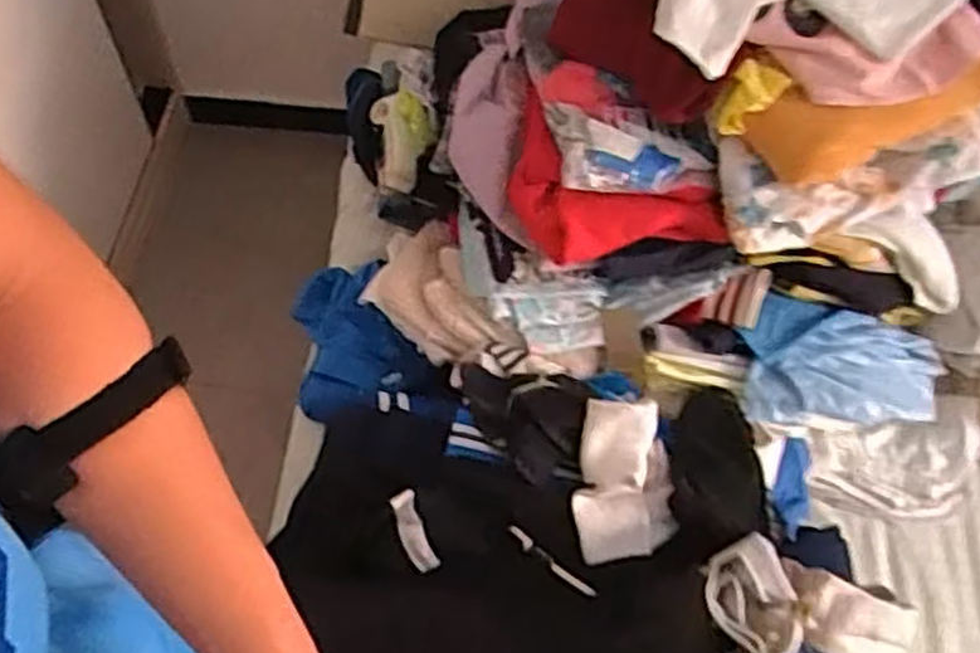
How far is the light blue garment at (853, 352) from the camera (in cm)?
89.9
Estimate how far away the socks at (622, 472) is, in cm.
80.4
